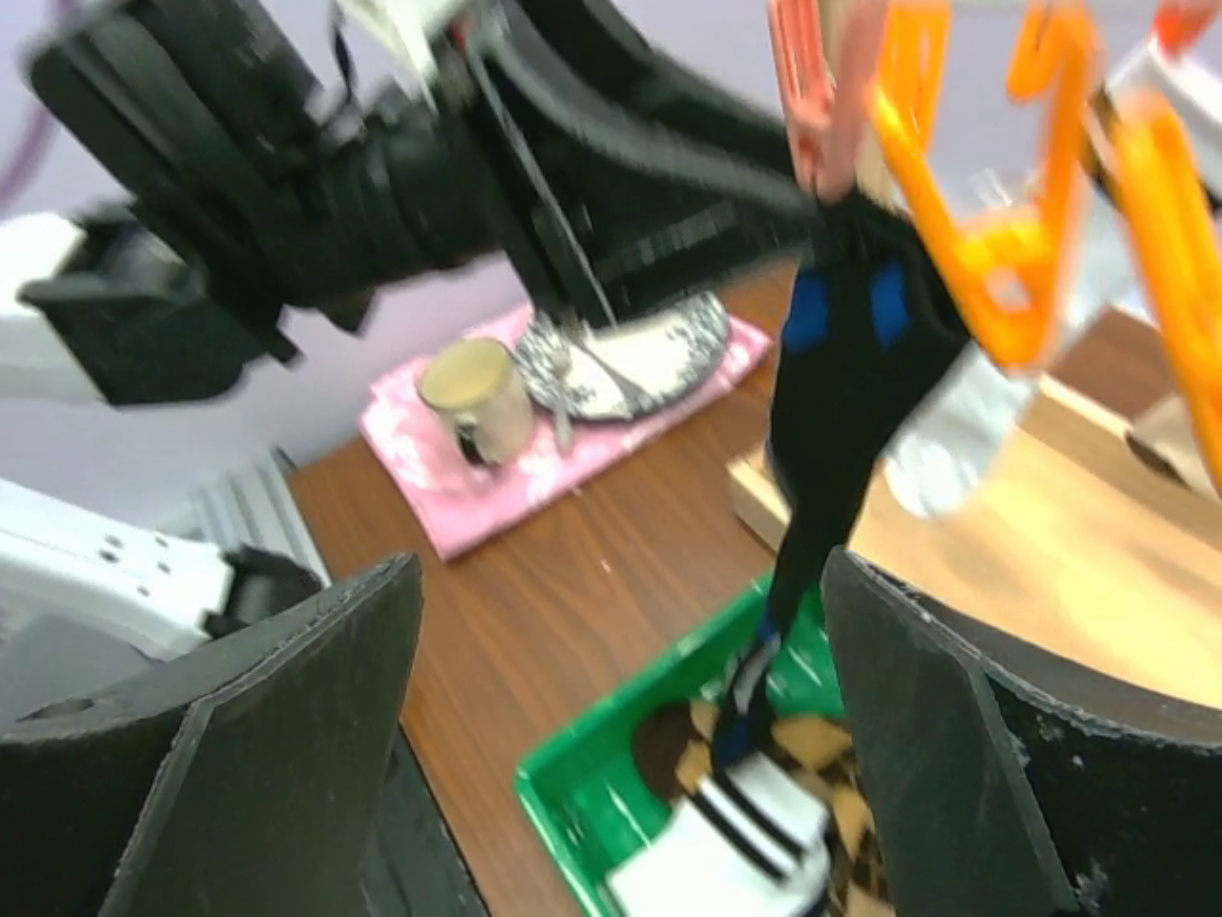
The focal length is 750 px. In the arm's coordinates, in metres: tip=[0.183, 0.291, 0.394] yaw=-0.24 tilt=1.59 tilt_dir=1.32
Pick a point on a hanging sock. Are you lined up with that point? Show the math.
Hanging sock: pixel (841, 419)
Where the gripper would land if lowered vertically: below the image
Error right in the image ~ 0.065 m
Error up in the image ~ 0.120 m
Image right, in the arm's axes = (cos(yaw), sin(yaw)) = (cos(-0.24), sin(-0.24)) = (0.971, -0.238)
Image up, in the arm's axes = (-sin(yaw), cos(yaw)) = (0.238, 0.971)
Move = error right * image right + error up * image up = 0.065 * (0.971, -0.238) + 0.120 * (0.238, 0.971) = (0.092, 0.101) m
Goal = tip + move = (0.183, 0.291) + (0.092, 0.101) = (0.275, 0.392) m
Length of the move = sqrt(0.092**2 + 0.101**2) = 0.137 m
Lined up (within 0.02 m)? 0.137 >= 0.02, so no
